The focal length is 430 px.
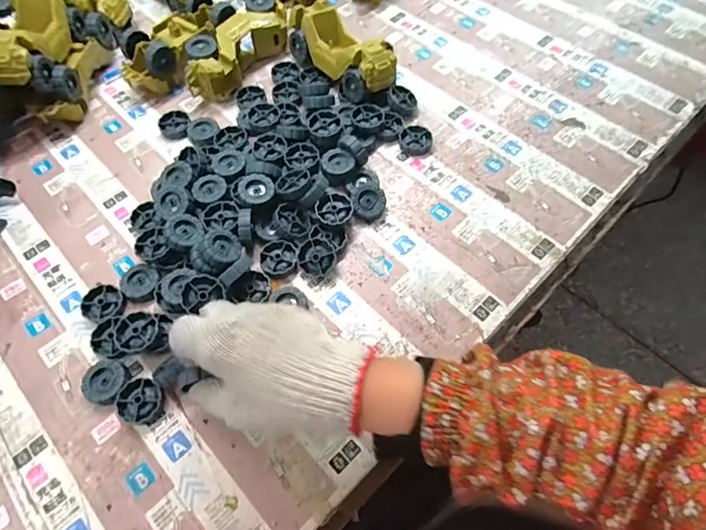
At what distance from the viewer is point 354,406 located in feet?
0.883

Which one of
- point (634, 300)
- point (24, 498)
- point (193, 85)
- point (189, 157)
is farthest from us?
point (634, 300)

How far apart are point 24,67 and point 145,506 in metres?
0.473

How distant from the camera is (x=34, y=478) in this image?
35.7 cm

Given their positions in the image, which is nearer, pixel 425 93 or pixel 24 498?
pixel 24 498

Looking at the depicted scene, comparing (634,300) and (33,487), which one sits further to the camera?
(634,300)

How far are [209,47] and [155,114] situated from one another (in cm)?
11.0

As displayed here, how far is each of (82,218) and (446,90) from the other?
0.469 metres

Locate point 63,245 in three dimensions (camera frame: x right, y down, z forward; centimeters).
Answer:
(-31.7, -2.1, 47.0)

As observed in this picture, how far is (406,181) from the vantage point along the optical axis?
50.2 centimetres

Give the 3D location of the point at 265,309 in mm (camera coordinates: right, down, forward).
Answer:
(-66, 34, 323)

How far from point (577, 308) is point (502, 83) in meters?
0.798

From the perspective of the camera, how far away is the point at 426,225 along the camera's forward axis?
0.475m

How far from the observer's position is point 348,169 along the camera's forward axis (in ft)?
1.606

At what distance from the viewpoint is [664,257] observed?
47.42 inches

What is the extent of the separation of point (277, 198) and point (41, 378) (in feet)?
0.930

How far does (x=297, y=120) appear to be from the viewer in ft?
1.788

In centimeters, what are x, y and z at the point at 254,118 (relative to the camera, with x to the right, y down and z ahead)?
(-12.0, -17.6, 52.7)

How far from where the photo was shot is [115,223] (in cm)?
48.2

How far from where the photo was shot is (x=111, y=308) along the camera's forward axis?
422mm

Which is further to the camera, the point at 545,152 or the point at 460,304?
the point at 545,152

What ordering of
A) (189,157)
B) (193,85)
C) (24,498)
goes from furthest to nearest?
(193,85) → (189,157) → (24,498)

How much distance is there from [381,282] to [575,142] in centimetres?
29.9
